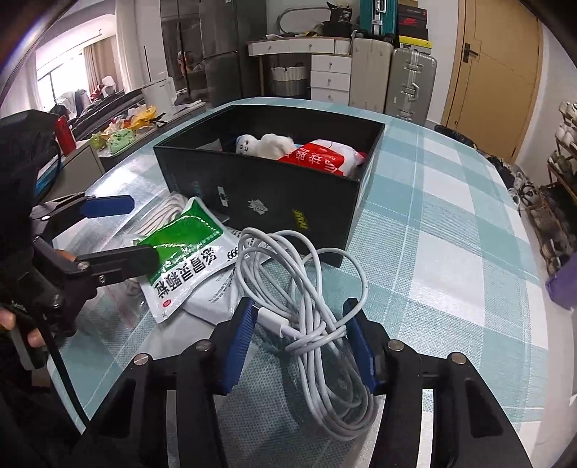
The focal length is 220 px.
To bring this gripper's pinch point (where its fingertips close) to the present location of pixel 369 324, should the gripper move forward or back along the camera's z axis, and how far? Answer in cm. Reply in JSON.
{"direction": "back", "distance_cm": 3.8}

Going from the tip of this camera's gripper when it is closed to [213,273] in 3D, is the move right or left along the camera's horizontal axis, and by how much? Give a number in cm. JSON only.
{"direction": "left", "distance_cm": 5.8}

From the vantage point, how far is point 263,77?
5.647 feet

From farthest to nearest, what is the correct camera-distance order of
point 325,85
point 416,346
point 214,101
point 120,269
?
point 214,101, point 325,85, point 416,346, point 120,269

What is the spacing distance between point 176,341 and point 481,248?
28.4 centimetres

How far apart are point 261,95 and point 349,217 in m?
2.443

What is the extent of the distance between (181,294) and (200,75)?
3.010m

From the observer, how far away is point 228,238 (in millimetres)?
154

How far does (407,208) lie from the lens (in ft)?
0.677

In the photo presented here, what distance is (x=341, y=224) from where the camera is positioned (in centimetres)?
12.9

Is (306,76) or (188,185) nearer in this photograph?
(188,185)

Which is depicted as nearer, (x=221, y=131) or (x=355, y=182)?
(x=355, y=182)

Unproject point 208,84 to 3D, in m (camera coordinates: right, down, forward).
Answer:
(-1.030, -1.870, 1.819)

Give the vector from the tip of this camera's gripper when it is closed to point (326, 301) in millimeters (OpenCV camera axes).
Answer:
(17, -2, 15)

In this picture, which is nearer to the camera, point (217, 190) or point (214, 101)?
point (217, 190)

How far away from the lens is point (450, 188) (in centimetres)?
23.9

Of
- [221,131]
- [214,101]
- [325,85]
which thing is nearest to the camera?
[221,131]

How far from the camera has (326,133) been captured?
0.201 meters

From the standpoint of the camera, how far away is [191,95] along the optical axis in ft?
7.151

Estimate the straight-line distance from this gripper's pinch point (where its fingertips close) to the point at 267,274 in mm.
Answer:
30

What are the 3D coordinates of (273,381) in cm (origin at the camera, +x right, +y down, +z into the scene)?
(-1.5, 7.6, 11.1)

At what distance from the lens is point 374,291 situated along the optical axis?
149mm

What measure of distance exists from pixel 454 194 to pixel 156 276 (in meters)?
0.326

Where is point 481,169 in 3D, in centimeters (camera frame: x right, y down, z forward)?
(34.4, -15.1, 29.3)

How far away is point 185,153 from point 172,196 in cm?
5.1

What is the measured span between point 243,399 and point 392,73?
191.9 centimetres

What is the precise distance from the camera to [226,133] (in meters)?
0.223
